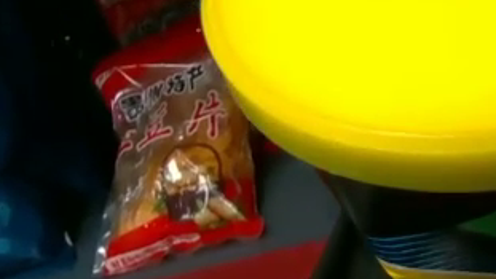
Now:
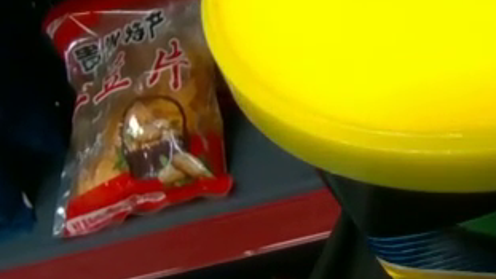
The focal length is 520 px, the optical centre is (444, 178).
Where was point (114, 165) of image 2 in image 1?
[153, 207]
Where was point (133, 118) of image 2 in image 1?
[172, 164]
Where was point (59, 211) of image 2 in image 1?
[100, 250]
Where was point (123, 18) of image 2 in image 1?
[166, 71]
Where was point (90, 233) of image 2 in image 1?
[128, 271]
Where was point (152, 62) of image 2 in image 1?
[191, 112]
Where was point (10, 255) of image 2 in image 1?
out of view
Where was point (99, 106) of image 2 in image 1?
[142, 152]
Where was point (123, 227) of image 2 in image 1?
[160, 267]
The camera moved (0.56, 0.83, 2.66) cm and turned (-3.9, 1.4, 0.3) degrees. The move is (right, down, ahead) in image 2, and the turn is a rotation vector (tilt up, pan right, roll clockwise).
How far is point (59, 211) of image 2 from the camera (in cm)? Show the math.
Same point in image 1: (100, 250)
Lens distortion: too large to triangulate
Depth by eye ≈ 47.9 cm
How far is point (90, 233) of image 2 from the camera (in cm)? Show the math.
Same point in image 1: (128, 271)
Lens distortion: too large to triangulate
Depth by eye ≈ 46.5 cm
